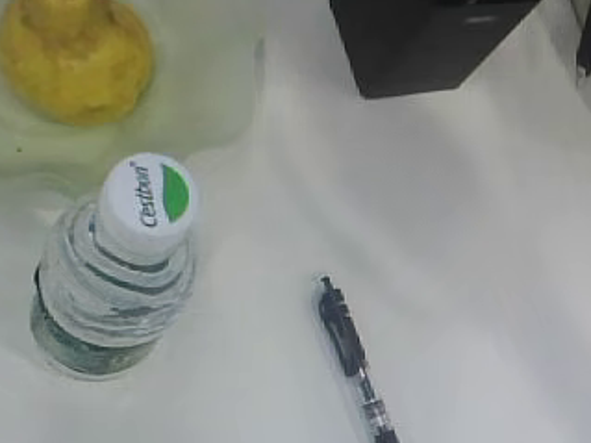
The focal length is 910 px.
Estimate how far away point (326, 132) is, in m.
0.554
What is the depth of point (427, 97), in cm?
59.0
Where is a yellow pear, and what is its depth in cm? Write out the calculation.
Pixel: (71, 47)
Edges: (29, 104), (113, 0)
Size in pixels = √((113 - 29)² + (104 - 0)²) = 134 px
True size ≈ 6.7 cm
Distance from the camera = focal length × true size / size in pixels = 910 × 6.7 / 134 = 45.5 cm
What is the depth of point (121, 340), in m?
0.380
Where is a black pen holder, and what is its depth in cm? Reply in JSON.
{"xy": [414, 41], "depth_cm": 51.1}
